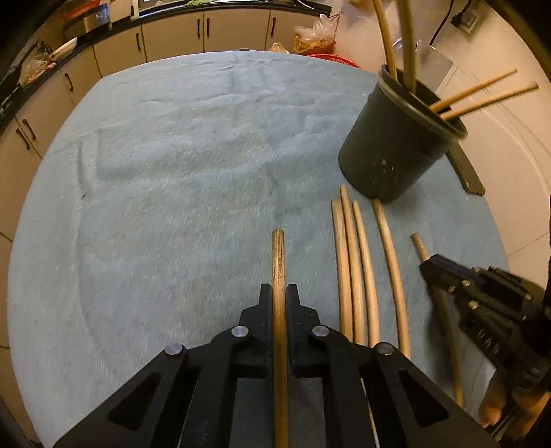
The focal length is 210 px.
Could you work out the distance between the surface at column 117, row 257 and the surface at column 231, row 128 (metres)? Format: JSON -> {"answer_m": 0.149}
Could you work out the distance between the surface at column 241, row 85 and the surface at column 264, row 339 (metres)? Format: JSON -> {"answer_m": 0.278}
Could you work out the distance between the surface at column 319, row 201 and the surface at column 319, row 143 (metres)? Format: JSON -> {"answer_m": 0.070}
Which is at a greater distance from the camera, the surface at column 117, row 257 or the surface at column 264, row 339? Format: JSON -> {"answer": "surface at column 117, row 257"}
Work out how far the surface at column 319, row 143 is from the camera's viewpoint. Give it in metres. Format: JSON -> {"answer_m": 0.189}
